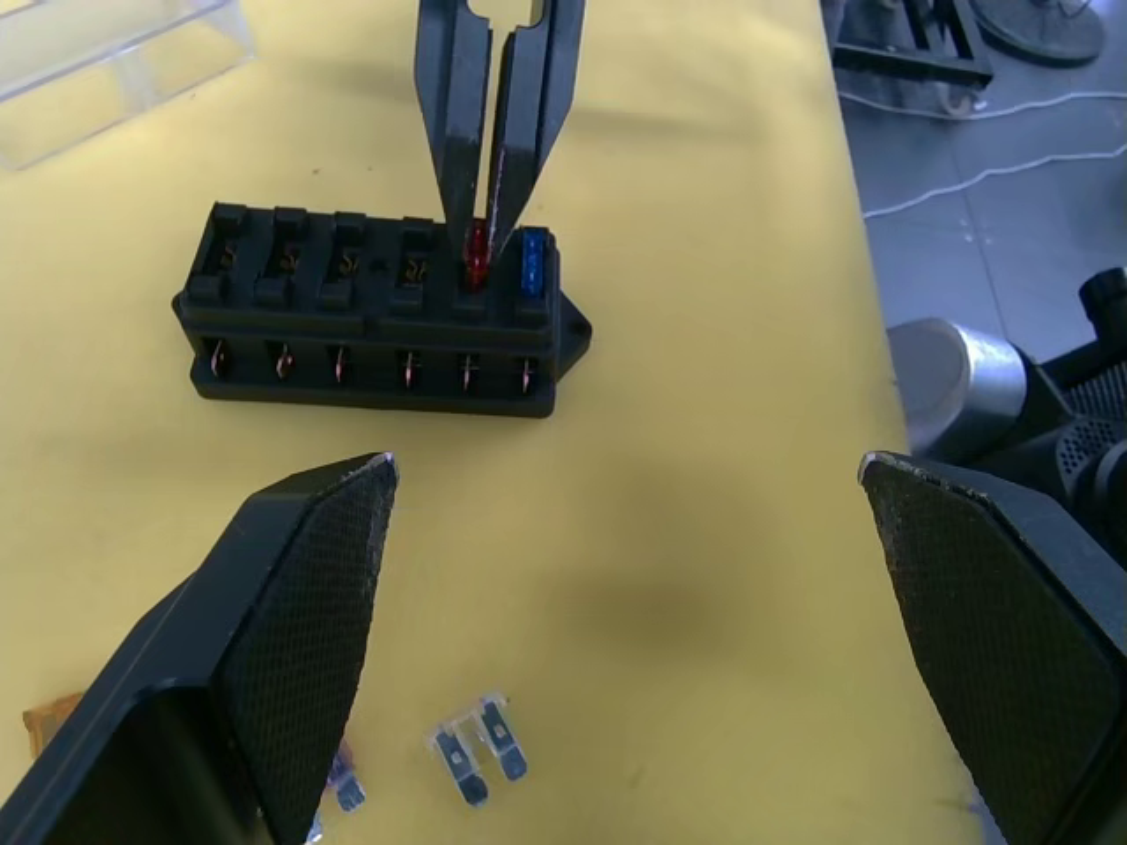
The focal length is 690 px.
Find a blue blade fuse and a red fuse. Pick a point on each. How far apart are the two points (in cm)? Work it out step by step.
Blue blade fuse: at (534, 236), depth ~ 17.4 cm
Red fuse: at (479, 242), depth ~ 16.6 cm
Gap in the image plane ~ 1.3 cm
Depth gap = 17.4 - 16.6 = 0.8 cm
Distance = sqrt(gap in the image plane**2 + depth gap**2) = sqrt(1.3**2 + 0.8**2) = 1.5 cm
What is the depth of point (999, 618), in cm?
7.0
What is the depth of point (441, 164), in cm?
15.5
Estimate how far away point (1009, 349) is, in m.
0.386
